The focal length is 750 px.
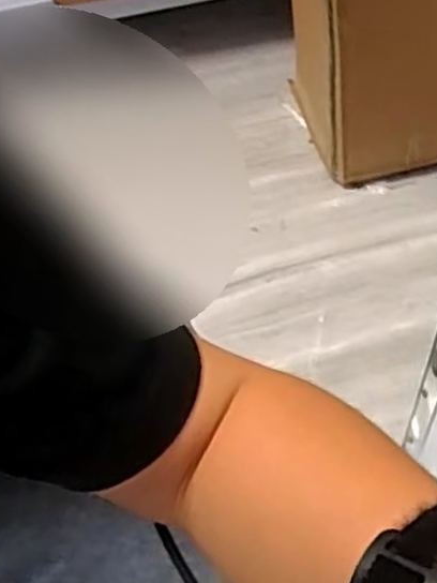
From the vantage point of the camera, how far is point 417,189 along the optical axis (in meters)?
0.966

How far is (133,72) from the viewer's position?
1.114 meters

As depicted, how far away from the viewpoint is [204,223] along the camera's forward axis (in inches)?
38.38

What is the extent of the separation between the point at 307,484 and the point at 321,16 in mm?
916

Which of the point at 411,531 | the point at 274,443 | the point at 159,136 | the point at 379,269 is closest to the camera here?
the point at 411,531

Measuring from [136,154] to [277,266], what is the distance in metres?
0.264

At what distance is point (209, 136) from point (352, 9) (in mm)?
365

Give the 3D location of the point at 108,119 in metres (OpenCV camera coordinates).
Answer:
(-0.153, -0.244, 1.072)

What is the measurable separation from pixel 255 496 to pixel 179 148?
2.630 feet

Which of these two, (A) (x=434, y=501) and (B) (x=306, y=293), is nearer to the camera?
(A) (x=434, y=501)

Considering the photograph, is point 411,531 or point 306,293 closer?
point 411,531

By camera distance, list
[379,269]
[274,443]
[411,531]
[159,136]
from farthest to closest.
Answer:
[159,136], [379,269], [274,443], [411,531]

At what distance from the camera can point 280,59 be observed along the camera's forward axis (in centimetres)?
110.6

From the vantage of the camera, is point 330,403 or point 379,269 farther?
point 379,269

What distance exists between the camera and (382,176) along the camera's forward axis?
37.80 inches

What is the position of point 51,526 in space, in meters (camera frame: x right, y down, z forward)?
(-0.079, 0.113, 0.394)

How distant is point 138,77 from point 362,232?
0.416 m

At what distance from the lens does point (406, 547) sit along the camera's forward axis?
0.793ft

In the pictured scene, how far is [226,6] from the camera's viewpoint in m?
1.090

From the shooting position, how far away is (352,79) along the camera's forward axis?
0.832 meters

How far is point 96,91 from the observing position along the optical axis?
3.585ft

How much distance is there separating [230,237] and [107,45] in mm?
380

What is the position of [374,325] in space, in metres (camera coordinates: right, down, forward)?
(0.187, 0.040, 0.890)
